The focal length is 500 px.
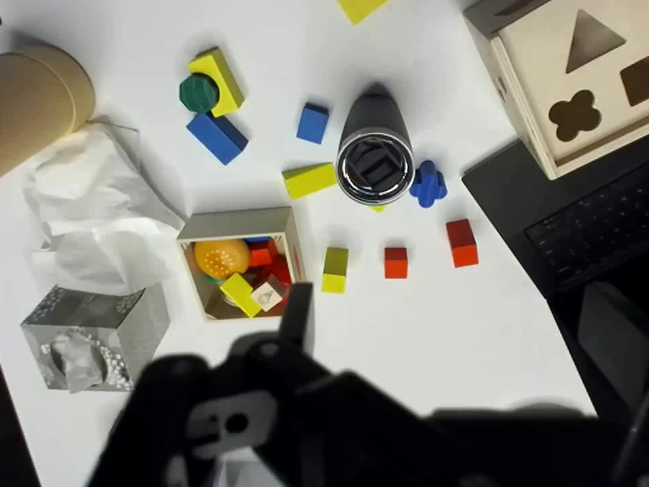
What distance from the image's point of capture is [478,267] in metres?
0.657

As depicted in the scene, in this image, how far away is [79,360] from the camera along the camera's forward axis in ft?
1.992

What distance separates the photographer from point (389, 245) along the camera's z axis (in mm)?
651

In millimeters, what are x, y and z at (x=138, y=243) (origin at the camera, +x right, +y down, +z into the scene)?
(-231, 0, 632)

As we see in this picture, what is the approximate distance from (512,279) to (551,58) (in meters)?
0.346

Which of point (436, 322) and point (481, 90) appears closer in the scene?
point (481, 90)

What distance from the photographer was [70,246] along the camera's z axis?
61.2cm

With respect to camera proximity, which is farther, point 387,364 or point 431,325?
point 387,364

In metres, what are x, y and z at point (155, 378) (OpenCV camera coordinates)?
(-0.035, 0.028, 0.106)

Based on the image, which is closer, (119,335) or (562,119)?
(562,119)

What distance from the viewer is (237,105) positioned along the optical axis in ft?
1.765

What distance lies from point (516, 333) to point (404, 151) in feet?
1.346

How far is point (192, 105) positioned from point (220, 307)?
27.3cm

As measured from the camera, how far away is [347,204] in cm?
62.2

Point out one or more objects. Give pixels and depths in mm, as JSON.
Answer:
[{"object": "blue flower-shaped block", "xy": [427, 184], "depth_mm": 552}, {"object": "shape sorting box", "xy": [600, 80], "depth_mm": 392}, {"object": "square cut-out", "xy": [645, 77], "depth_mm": 389}, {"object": "upright red cuboid", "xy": [462, 244], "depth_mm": 592}, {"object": "small wooden crate", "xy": [236, 222], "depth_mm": 612}, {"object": "small red cube", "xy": [397, 262], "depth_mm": 628}]

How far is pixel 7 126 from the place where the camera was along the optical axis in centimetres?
45.6

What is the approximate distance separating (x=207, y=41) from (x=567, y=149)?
0.375 m

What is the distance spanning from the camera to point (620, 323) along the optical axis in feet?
0.432
